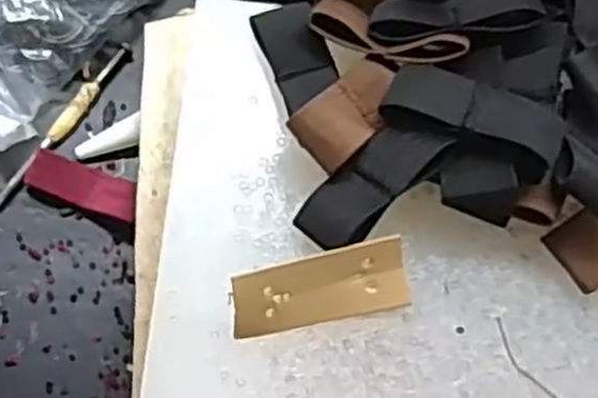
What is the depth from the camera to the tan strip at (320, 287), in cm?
29.1
